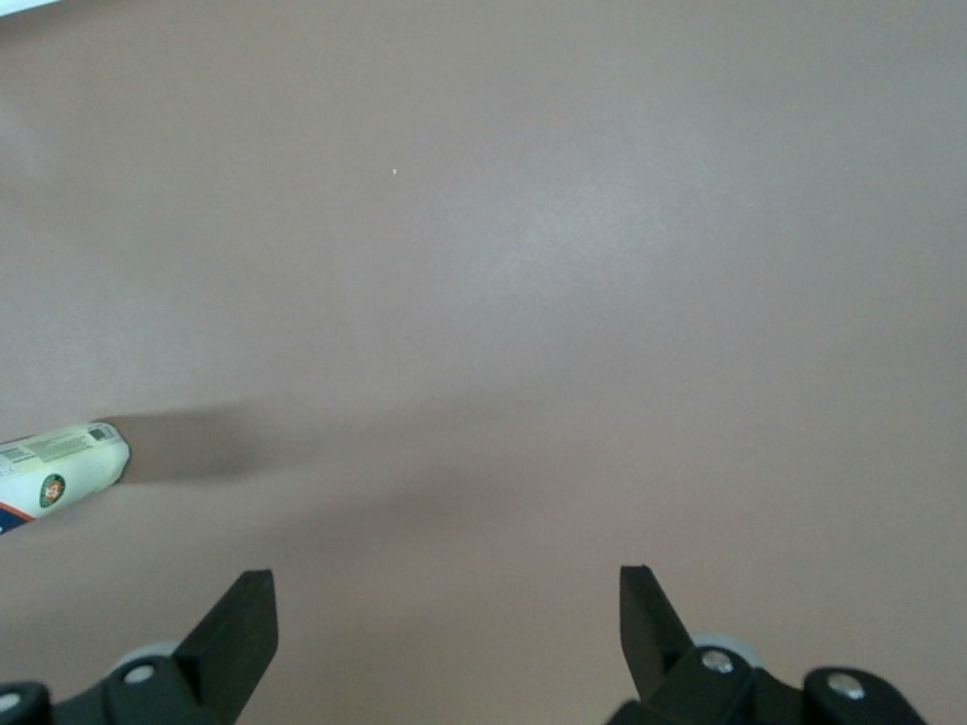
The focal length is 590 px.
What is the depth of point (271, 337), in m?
0.604
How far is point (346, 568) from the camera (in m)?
0.626
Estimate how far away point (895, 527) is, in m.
0.621
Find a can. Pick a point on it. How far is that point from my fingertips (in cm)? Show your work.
Where the fingertips would meet: pixel (448, 577), depth ≈ 16.4 cm
Can: pixel (61, 473), depth ≈ 50.4 cm
Forward = object depth - fingertip depth = 50.4 - 16.4 = 34.0 cm
Right of the fingertips ≈ -36.0 cm
Down from the fingertips ≈ 3.5 cm
Total distance = sqrt(forward^2 + right^2 + down^2) = sqrt(34.0^2 + (-36.0)^2 + 3.5^2) = 49.6 cm
